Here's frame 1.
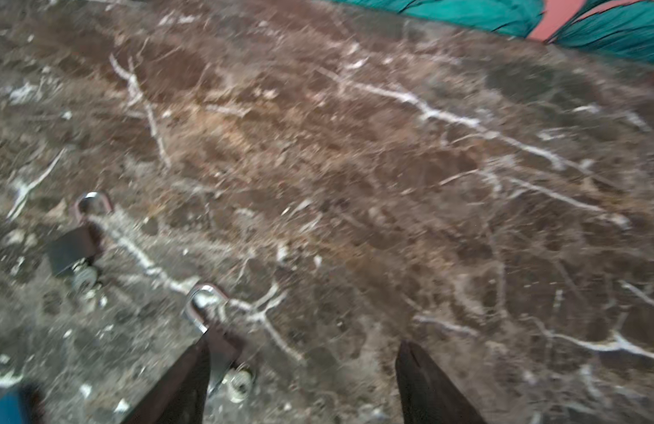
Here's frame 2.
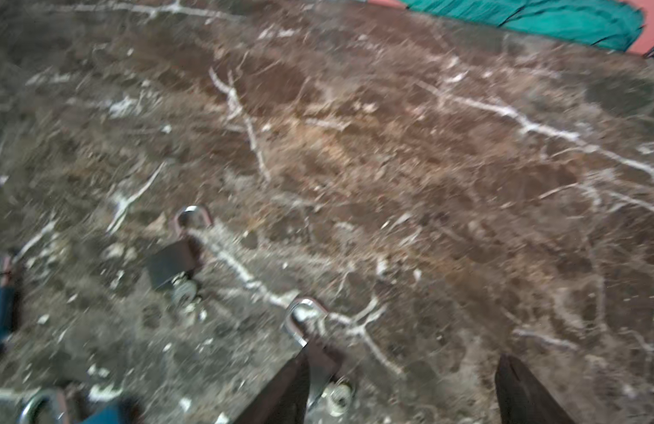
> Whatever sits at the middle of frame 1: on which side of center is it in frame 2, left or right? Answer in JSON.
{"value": "right"}
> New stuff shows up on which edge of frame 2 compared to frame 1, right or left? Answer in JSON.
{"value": "left"}
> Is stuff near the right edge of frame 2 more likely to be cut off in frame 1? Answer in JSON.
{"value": "no"}
